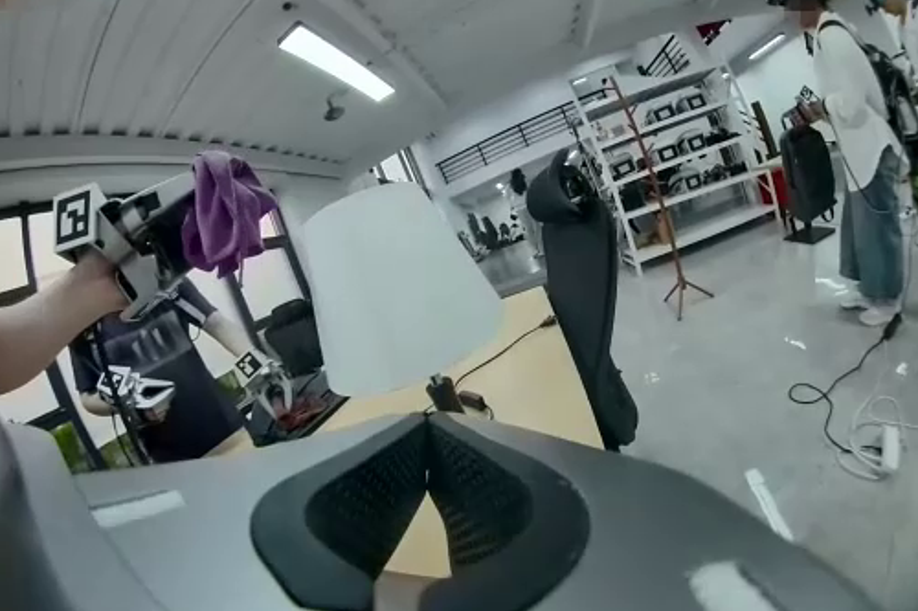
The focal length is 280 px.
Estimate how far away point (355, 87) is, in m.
1.947
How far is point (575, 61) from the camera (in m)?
2.705
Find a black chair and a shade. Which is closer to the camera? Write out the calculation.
Black chair: at (590, 274), depth ≈ 55.6 cm
Shade: at (386, 281), depth ≈ 22.3 cm
Depths: 22.3 < 55.6
Closer to the camera: shade
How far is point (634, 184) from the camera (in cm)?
258.0
